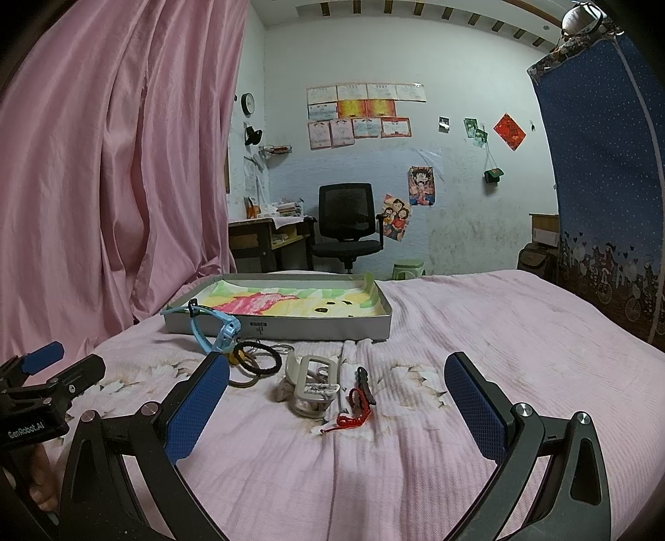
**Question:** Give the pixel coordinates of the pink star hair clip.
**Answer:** I don't see the pink star hair clip anywhere in the frame.

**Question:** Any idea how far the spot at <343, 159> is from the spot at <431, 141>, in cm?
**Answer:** around 85.3 cm

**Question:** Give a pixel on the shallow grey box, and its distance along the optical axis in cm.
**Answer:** <315, 328>, 33.2 cm

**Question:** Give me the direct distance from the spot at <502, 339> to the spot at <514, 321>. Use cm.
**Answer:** around 8.0 cm

